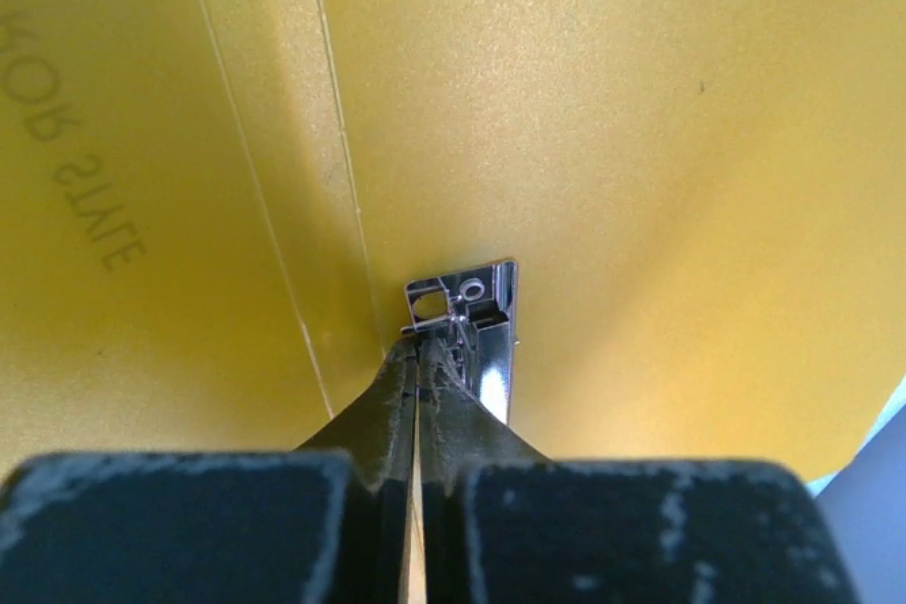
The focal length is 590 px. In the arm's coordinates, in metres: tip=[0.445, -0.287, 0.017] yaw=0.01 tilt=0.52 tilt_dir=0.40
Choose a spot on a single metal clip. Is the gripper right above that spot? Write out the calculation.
Single metal clip: at (472, 308)
Spot straight below the gripper: (418, 353)
Gap right in the picture: about 0.015 m
Gap up in the picture: about 0.009 m
Picture right, in the arm's axes = (cos(yaw), sin(yaw)) = (cos(0.01), sin(0.01)) = (1.000, 0.010)
Picture up, in the arm's axes = (-sin(yaw), cos(yaw)) = (-0.010, 1.000)
Move = gap right * picture right + gap up * picture up = 0.015 * (1.000, 0.010) + 0.009 * (-0.010, 1.000) = (0.015, 0.009) m
New position = tip + move = (0.445, -0.287) + (0.015, 0.009) = (0.460, -0.278) m
Distance to move = sqrt(0.015^2 + 0.009^2) = 0.017 m
Lined up (within 0.02 m)? 0.017 < 0.02, so yes
